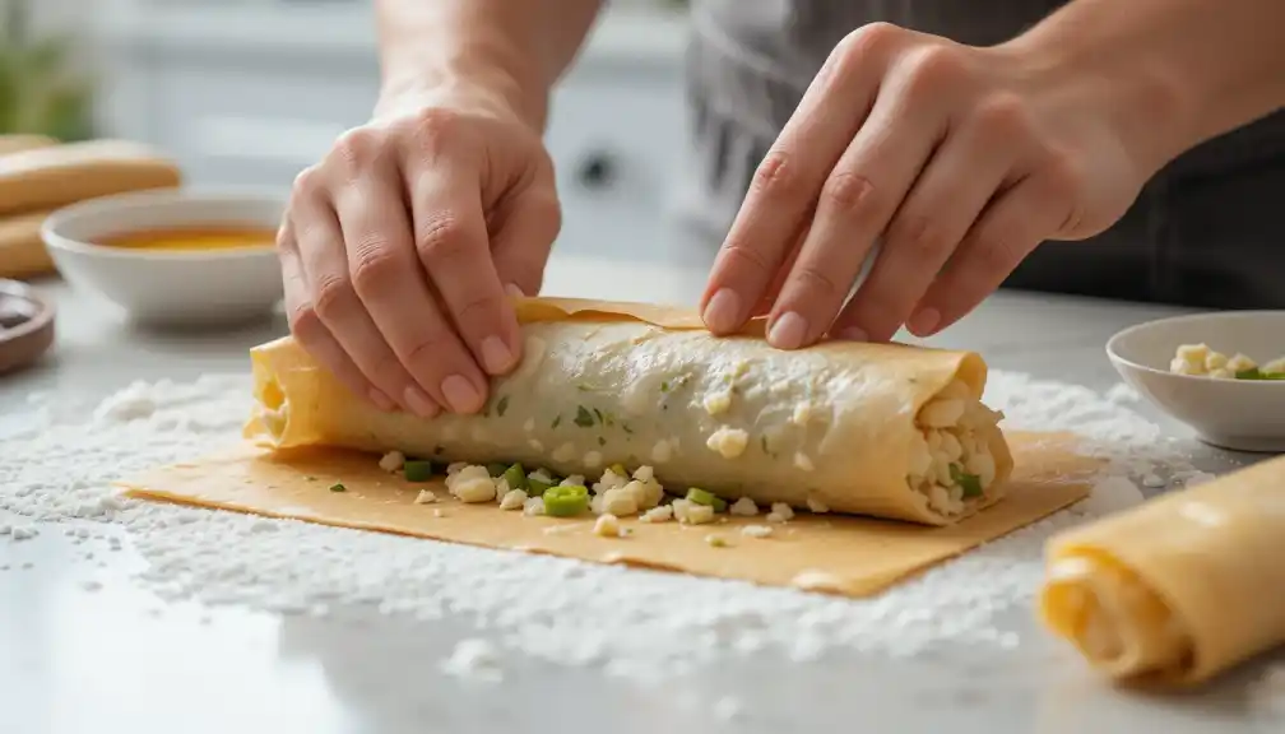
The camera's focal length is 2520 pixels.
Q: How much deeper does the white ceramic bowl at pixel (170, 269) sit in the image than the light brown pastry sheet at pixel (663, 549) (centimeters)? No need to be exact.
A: 25 centimetres.
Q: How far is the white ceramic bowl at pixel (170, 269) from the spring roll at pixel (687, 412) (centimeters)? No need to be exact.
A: 28 centimetres.
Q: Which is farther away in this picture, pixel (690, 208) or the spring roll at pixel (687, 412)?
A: Pixel (690, 208).
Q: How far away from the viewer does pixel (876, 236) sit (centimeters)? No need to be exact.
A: 73 centimetres.
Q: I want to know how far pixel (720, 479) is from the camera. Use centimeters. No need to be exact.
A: 72 centimetres.
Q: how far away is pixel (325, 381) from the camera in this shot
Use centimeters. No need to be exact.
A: 79 centimetres.
